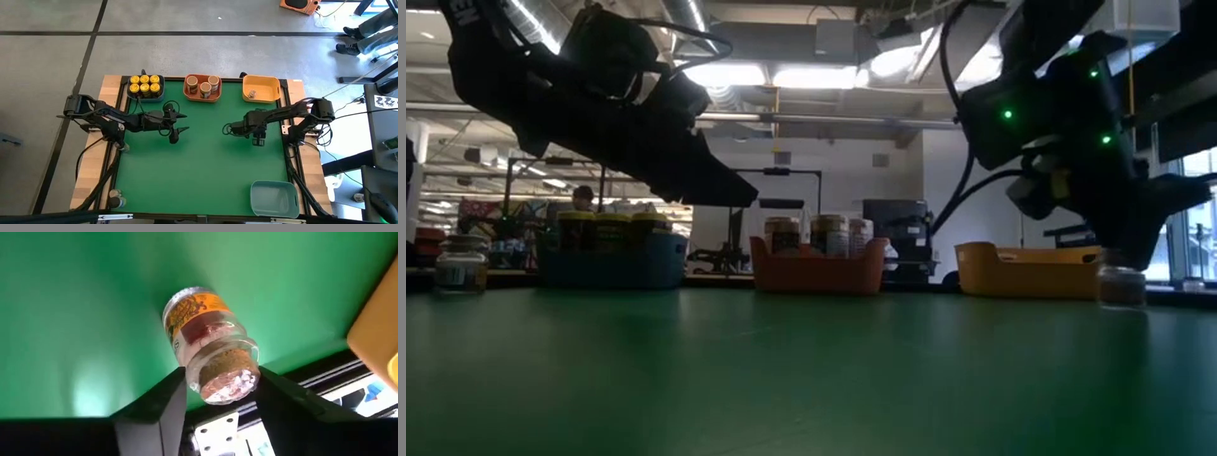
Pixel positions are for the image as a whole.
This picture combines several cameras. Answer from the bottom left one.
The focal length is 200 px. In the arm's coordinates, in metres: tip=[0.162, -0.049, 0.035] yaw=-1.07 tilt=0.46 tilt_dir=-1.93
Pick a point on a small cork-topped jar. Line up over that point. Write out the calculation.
Small cork-topped jar: at (207, 350)
Going straight down, the gripper lands at: (218, 378)
Gap right in the image ≈ -0.006 m
Gap up in the image ≈ 0.022 m
Image right, in the arm's axes = (cos(yaw), sin(yaw)) = (cos(-1.07), sin(-1.07)) = (0.480, -0.877)
Image up, in the arm's axes = (-sin(yaw), cos(yaw)) = (0.877, 0.480)
Move = gap right × image right + gap up × image up = -0.006 × (0.480, -0.877) + 0.022 × (0.877, 0.480) = (0.016, 0.016) m
New position = tip + move = (0.162, -0.049) + (0.016, 0.016) = (0.178, -0.033) m
Length of the move = √(0.016² + 0.016²) = 0.023 m
Already lined up (within 0.02 m)? 0.023 ≥ 0.02, so no
